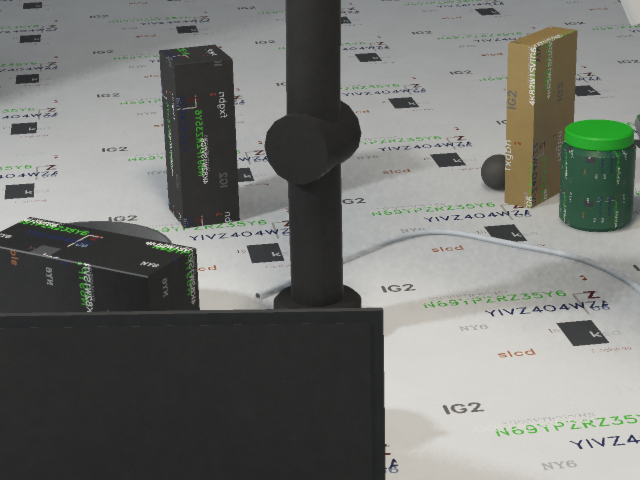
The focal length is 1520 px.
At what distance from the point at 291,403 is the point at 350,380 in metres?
0.042

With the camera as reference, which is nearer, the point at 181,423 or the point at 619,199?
the point at 181,423

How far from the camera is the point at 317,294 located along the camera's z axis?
1.415 m

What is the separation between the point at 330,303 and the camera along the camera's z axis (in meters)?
1.421

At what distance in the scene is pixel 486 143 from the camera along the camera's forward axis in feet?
6.527

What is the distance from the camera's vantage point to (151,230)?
57.03 inches

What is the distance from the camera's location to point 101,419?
1.018 metres

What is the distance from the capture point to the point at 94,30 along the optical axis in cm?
264.2

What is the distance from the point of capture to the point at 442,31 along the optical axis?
2.576m

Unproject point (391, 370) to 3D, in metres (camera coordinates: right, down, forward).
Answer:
(0.064, 0.118, 1.370)

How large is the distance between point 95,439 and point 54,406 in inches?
1.39

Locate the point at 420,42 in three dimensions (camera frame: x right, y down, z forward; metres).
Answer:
(0.166, -0.326, 2.508)

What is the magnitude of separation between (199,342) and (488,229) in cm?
74.0

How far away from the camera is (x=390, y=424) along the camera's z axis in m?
1.274

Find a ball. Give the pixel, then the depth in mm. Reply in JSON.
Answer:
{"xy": [494, 172], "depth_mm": 1793}

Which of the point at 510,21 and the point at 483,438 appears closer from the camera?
the point at 483,438

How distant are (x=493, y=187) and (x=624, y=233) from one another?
19.2cm

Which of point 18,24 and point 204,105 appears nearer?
point 204,105
